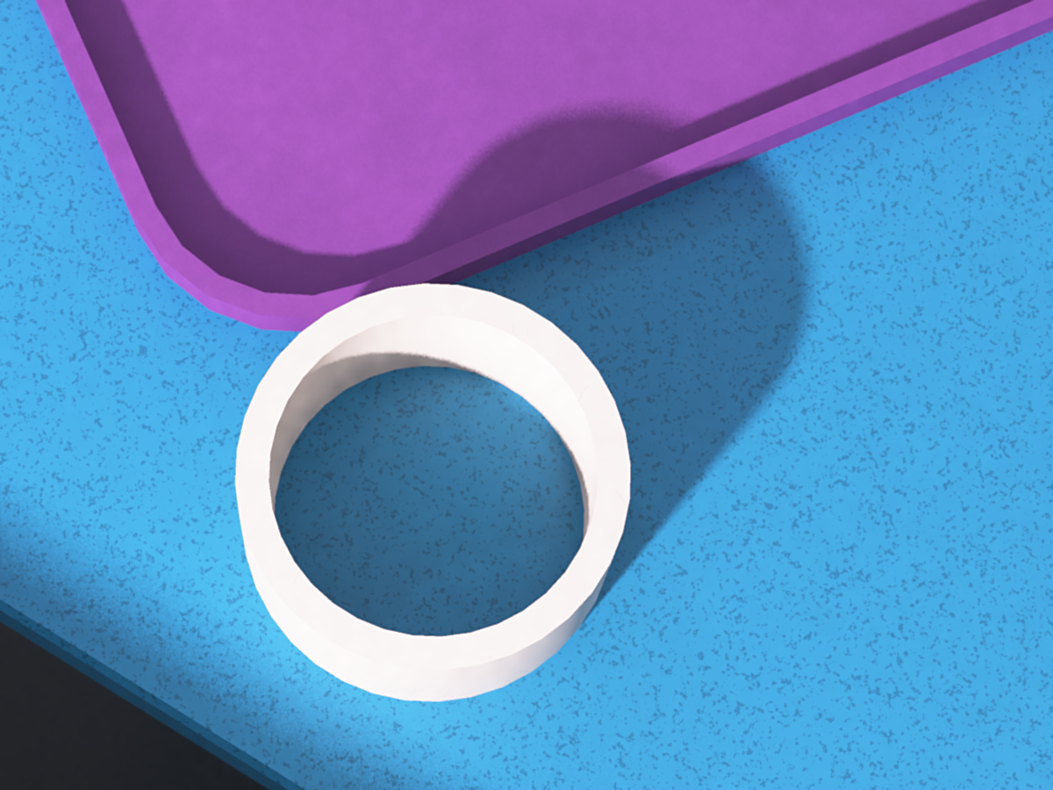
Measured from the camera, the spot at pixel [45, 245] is 32.9 in away.
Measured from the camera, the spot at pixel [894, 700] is 32.2 in away.
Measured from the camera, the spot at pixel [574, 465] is 32.6 in away.
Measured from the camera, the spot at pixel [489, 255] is 32.6 in away.
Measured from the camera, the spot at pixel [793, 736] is 32.1 in away.
